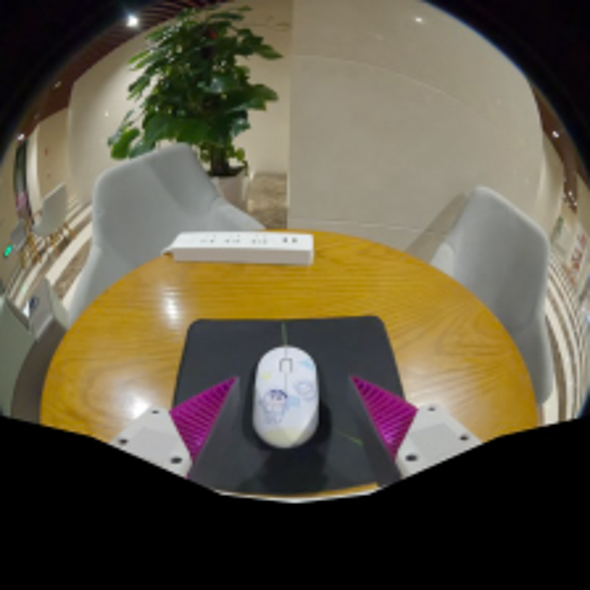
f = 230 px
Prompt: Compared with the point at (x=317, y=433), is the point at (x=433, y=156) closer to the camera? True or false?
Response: false

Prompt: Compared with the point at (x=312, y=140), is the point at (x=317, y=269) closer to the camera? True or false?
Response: true

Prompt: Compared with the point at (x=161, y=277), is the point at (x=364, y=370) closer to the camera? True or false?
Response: true

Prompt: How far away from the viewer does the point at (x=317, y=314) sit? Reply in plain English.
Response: 29cm or so.

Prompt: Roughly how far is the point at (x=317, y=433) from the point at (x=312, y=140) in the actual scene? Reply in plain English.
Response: approx 74cm

